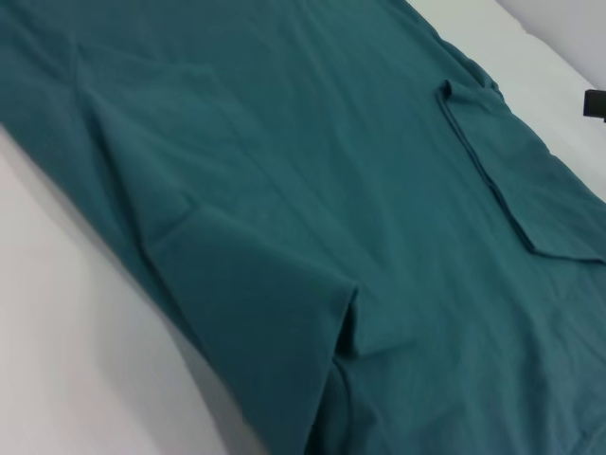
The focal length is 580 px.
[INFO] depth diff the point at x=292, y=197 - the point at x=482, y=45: -397 millimeters
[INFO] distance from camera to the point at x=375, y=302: 279 millimeters
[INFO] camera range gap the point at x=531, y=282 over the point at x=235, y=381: 158 millimeters
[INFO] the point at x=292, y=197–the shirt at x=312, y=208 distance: 13 millimeters
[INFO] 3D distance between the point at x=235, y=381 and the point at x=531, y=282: 234 millimeters
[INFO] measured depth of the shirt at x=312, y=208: 307 millimeters
